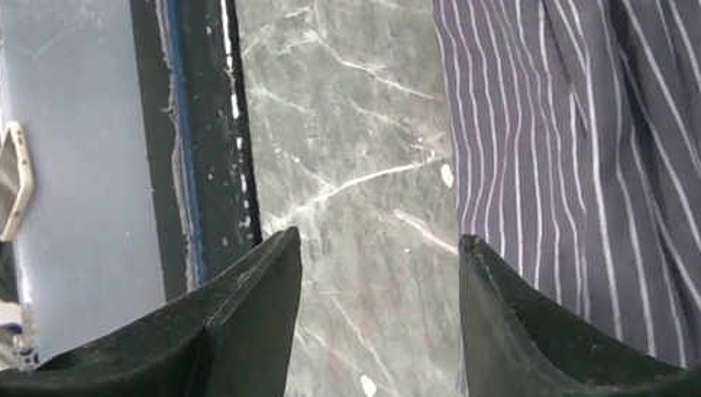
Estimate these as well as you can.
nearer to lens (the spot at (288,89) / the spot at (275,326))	the spot at (275,326)
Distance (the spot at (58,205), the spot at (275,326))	55.6 cm
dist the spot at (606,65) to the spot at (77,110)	47.7 cm
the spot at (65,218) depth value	59.4 cm
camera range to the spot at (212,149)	36.5 cm
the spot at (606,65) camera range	16.3 cm
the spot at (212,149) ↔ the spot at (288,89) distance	8.4 cm
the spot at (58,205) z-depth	61.2 cm
